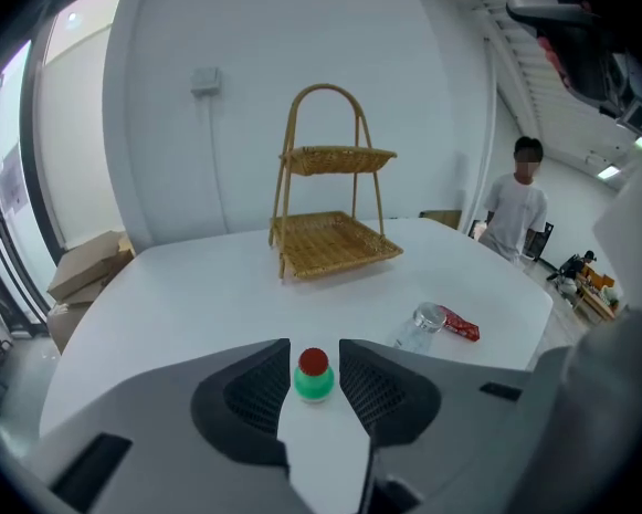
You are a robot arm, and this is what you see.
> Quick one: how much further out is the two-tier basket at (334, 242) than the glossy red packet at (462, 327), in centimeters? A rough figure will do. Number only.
20
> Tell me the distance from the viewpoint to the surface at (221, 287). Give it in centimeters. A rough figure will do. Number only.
29
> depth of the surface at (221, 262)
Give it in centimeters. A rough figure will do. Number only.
36
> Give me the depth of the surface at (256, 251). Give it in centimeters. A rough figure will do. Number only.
41
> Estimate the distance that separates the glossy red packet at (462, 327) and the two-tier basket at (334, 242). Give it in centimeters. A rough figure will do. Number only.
31
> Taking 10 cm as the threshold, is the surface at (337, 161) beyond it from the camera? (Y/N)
Y
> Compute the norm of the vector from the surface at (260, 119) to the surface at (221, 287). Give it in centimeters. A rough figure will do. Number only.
53
